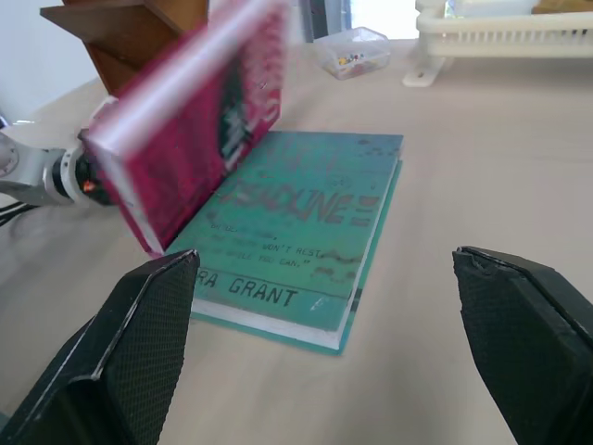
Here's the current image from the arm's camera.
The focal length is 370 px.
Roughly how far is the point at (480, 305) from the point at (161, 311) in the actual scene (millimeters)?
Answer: 72 millimeters.
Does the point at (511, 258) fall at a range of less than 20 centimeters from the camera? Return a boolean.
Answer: True
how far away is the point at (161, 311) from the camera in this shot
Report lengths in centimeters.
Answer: 7.5 centimeters.
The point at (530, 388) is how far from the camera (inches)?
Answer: 2.6 inches.
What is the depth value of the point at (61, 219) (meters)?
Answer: 0.435 meters.
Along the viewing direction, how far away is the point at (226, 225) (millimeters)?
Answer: 330 millimeters.
